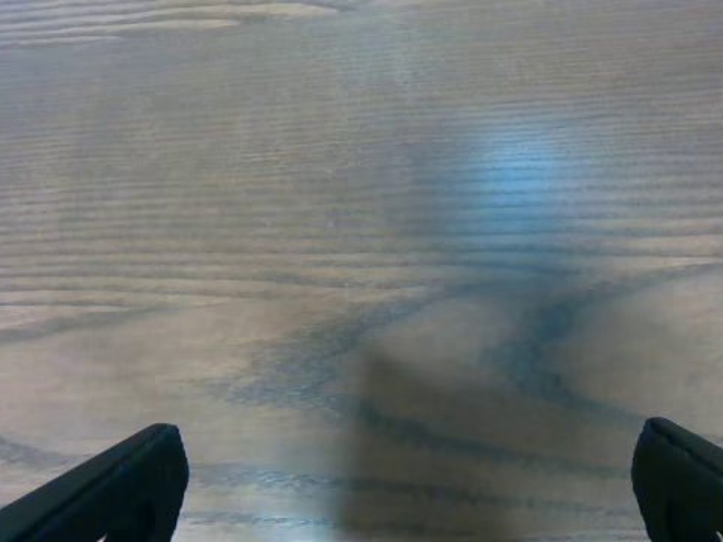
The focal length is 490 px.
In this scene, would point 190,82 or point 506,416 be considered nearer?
point 506,416

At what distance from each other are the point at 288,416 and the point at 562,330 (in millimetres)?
119

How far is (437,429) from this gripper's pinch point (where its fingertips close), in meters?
0.10

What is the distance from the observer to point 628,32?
0.25m

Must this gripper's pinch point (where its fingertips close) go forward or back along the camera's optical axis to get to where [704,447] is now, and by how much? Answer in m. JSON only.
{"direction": "back", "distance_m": 0.021}

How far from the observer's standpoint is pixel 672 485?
78 mm

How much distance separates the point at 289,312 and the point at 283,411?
0.04m

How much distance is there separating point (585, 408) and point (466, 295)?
0.07 m

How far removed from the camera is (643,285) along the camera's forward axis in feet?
0.65

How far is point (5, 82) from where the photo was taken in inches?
12.35

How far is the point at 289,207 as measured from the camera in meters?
0.24

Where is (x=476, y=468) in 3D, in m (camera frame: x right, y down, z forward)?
(0.044, 0.076, 0.183)

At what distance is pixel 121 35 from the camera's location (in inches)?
12.37

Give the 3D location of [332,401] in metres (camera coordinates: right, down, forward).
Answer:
(-0.012, 0.054, 0.203)

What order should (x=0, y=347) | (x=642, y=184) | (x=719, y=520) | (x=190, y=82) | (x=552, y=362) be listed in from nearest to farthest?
1. (x=719, y=520)
2. (x=552, y=362)
3. (x=642, y=184)
4. (x=0, y=347)
5. (x=190, y=82)

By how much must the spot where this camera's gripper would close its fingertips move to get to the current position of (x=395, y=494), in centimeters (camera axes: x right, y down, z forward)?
(0.7, 5.1, 9.0)

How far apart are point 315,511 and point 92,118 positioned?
246 millimetres

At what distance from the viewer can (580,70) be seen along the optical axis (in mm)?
246

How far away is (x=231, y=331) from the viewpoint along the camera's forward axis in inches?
8.75

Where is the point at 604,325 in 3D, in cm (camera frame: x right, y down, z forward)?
(10.1, 2.3, 19.4)

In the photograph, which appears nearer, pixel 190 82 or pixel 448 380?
pixel 448 380

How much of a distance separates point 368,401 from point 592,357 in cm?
9.3

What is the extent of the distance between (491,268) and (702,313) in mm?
87

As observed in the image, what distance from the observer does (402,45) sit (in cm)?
27.2

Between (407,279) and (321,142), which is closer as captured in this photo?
(407,279)

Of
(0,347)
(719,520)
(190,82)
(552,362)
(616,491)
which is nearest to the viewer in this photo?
(719,520)

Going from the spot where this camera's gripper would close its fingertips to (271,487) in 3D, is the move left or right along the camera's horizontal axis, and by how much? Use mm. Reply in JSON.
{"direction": "left", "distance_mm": 41}
